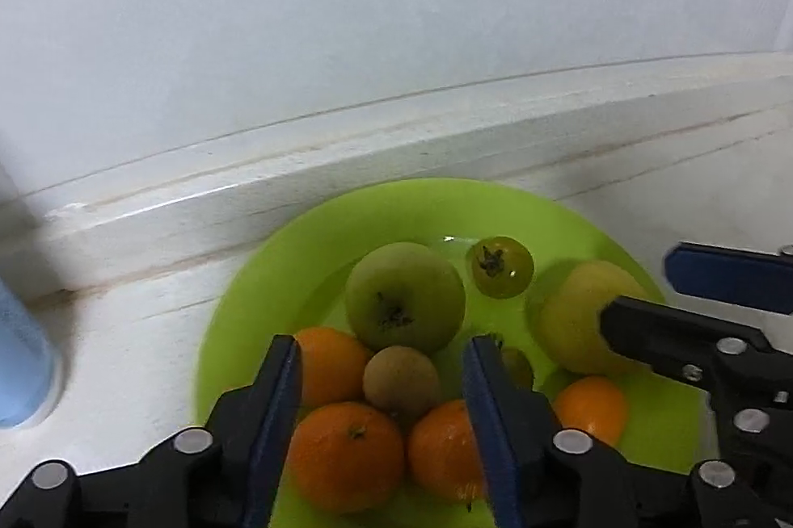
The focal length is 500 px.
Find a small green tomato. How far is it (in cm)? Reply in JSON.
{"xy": [500, 266], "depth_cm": 21.9}
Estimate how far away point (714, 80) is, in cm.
32.7
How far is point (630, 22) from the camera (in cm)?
26.8
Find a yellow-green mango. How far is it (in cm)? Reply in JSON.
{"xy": [582, 321], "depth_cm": 18.1}
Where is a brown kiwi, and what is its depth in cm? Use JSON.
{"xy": [401, 383], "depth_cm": 17.1}
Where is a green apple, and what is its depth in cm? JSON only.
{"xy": [405, 295], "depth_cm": 18.9}
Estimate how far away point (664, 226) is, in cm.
27.8
